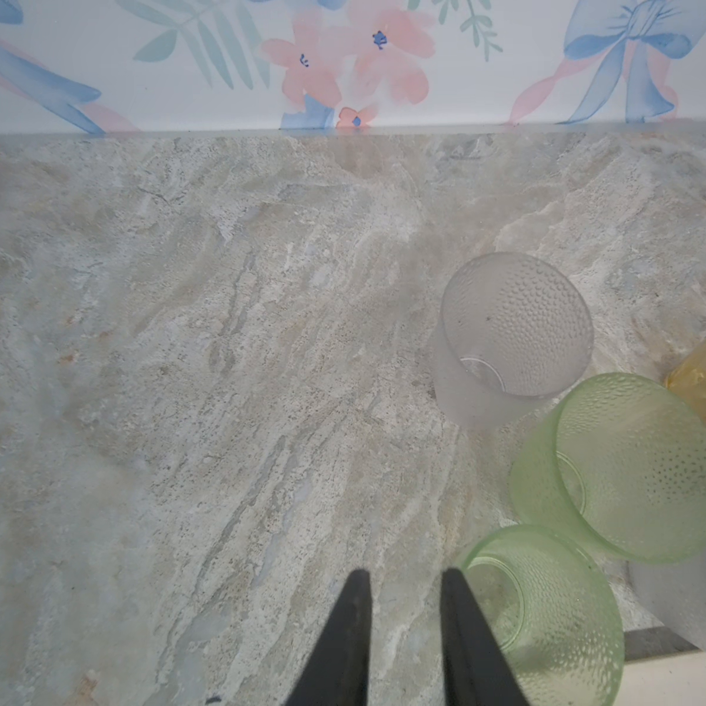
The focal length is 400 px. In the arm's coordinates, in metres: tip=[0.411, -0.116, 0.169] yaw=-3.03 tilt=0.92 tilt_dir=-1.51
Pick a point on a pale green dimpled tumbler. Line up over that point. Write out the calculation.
Pale green dimpled tumbler: pixel (562, 648)
Spot straight below the gripper: (388, 578)
Offset right in the image ≈ 0.084 m
Offset up in the image ≈ -0.030 m
Image right, in the arm's axes = (cos(yaw), sin(yaw)) = (cos(-3.03), sin(-3.03)) = (-0.994, -0.111)
Image up, in the arm's axes = (-sin(yaw), cos(yaw)) = (0.111, -0.994)
Move = offset right × image right + offset up × image up = 0.084 × (-0.994, -0.111) + (-0.030) × (0.111, -0.994) = (-0.087, 0.020) m
New position = tip + move = (0.411, -0.116) + (-0.087, 0.020) = (0.324, -0.096) m
Length of the move = √((-0.087)² + 0.020²) = 0.089 m
Lined up before moving (within 0.02 m)? 0.089 ≥ 0.02, so no
